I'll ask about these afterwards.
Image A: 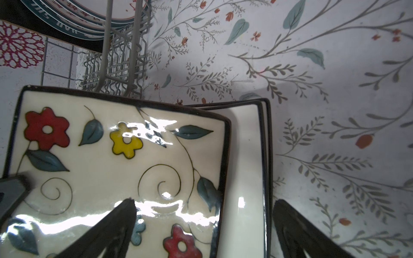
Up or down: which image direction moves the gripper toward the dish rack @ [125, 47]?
up
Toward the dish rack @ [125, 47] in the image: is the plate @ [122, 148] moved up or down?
up
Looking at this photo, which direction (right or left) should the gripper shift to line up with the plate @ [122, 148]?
left
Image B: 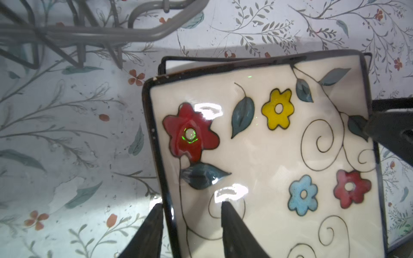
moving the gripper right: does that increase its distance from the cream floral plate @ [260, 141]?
no
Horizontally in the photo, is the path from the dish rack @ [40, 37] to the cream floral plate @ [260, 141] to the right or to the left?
right
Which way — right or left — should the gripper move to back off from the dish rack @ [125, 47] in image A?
right
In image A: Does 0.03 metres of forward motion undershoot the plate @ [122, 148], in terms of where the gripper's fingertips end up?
yes
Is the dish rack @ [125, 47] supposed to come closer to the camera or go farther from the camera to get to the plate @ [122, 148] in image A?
closer
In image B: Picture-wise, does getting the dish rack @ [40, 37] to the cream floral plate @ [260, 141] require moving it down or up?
down
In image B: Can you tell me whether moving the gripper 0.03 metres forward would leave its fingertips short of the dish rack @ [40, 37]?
yes
